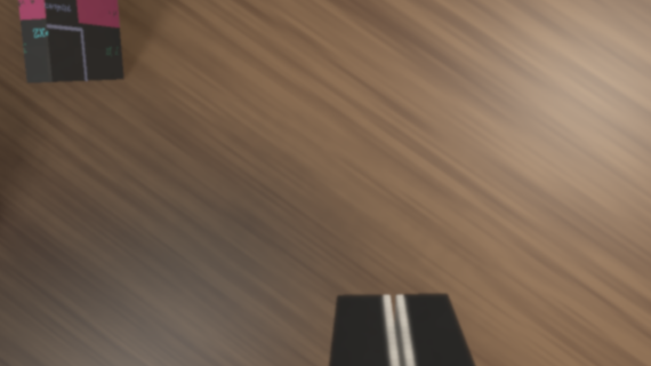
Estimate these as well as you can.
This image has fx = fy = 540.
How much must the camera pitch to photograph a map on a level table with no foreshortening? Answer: 17°
